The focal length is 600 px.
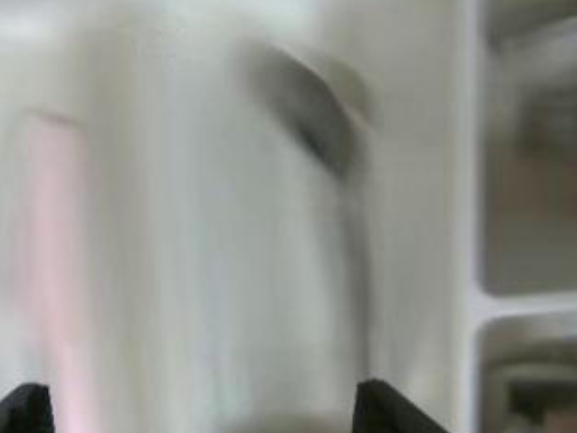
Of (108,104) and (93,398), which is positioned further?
(93,398)

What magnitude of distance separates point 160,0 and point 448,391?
0.173 metres

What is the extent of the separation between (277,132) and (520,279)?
103 mm

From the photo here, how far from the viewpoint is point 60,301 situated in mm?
211

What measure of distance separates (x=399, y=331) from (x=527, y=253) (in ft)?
0.173

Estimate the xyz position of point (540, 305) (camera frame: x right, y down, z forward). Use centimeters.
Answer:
(9.1, 3.2, 23.5)

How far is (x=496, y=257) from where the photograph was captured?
22.6 cm

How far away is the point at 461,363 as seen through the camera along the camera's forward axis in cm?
23.4

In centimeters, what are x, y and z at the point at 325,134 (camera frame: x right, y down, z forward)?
(1.2, -2.8, 20.8)

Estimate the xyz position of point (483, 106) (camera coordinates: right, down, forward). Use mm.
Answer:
(63, -37, 209)

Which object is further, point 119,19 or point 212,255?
point 212,255

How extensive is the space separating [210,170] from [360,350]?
8.7 centimetres

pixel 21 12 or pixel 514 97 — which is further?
pixel 514 97

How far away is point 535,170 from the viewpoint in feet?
0.710

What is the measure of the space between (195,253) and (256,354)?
0.045 metres

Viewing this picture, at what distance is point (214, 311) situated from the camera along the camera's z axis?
0.722 ft

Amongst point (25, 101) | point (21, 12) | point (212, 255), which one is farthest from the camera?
point (212, 255)

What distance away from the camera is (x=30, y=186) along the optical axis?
0.199m

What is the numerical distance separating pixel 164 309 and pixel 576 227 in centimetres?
14.8

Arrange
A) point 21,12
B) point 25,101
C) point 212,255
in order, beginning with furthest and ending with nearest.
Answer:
point 212,255, point 25,101, point 21,12

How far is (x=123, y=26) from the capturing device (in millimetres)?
189

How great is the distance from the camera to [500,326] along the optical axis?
0.766ft

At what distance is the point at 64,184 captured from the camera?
0.201 meters
